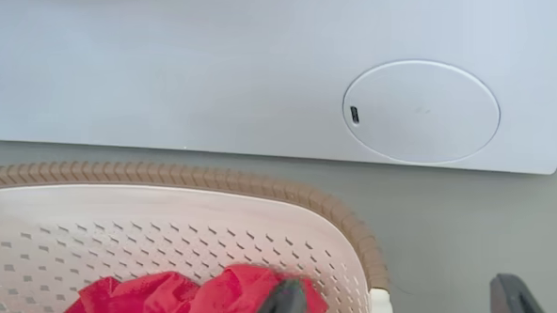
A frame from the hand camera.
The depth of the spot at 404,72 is 282 mm.
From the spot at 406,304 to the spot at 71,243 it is 230 mm.
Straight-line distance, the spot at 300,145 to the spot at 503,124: 158 mm.
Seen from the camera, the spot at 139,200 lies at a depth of 297 mm.
